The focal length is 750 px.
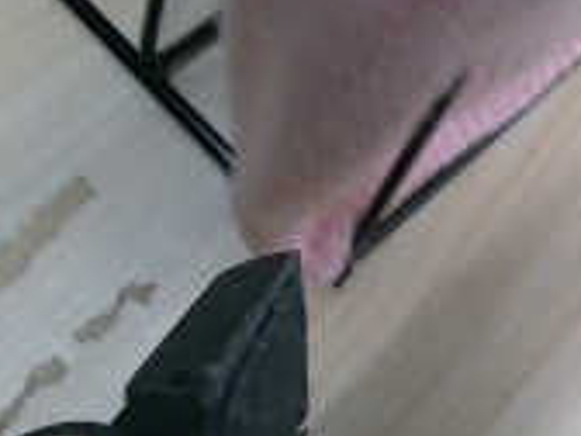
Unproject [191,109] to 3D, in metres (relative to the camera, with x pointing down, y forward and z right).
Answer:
(-0.025, 0.182, -0.021)

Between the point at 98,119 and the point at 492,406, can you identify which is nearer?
the point at 492,406

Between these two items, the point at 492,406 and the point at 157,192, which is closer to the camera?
the point at 492,406

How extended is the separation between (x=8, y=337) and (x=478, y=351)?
0.099m

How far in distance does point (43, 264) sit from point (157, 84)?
0.154 ft

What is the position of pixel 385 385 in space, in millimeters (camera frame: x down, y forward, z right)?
(36, 161, 21)

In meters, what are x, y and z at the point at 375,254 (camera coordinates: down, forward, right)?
(0.008, 0.170, 0.020)

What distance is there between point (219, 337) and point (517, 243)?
0.105m

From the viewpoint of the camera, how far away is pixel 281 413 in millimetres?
93

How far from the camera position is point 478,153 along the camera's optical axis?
6.90 inches

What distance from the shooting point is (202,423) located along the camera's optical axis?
7.2cm

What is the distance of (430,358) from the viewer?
16.2 centimetres

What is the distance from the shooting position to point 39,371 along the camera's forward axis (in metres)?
0.168

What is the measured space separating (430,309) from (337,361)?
2.4 centimetres

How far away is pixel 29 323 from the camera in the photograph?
0.171 metres

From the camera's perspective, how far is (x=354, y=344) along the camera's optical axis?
164mm

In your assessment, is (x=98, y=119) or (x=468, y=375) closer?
(x=468, y=375)

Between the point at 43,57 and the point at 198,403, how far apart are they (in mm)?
139

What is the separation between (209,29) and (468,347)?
96 millimetres

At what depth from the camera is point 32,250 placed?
0.577ft

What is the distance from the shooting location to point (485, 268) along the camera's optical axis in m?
0.167
